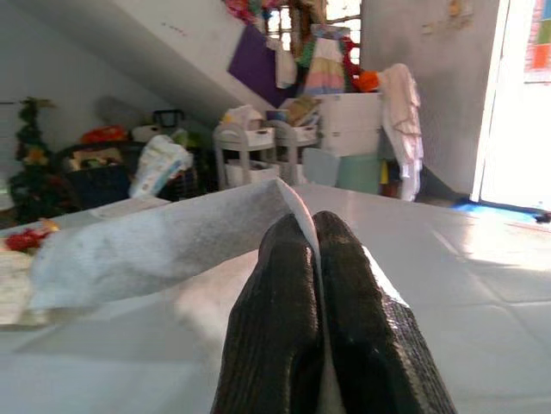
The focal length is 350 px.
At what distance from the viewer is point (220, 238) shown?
0.352ft

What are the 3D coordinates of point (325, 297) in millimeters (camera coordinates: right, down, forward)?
(10, 17, 65)

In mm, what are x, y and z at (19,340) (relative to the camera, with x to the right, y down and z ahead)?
(-228, 121, 314)

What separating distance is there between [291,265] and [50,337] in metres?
0.340

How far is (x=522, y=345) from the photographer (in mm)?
294

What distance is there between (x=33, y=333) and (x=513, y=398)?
39.9 cm

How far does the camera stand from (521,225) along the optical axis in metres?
0.560

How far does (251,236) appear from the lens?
105 millimetres

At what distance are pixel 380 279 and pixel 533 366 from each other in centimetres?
29.6

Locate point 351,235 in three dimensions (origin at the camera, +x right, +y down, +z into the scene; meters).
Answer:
(0.018, 0.007, 0.079)

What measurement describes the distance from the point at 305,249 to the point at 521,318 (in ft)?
1.176

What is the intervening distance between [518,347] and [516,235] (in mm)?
285

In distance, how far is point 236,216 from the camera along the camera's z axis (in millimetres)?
104

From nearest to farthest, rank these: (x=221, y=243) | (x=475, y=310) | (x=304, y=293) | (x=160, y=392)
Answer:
1. (x=304, y=293)
2. (x=221, y=243)
3. (x=160, y=392)
4. (x=475, y=310)

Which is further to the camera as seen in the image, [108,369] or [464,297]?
[464,297]

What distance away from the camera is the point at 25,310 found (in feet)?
1.077

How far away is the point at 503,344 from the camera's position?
0.294m

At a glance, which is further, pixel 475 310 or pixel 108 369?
pixel 475 310

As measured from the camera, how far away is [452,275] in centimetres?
41.2

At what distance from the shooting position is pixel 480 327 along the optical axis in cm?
31.8

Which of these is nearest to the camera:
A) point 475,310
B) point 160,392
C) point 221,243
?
point 221,243

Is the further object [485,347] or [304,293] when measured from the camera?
[485,347]
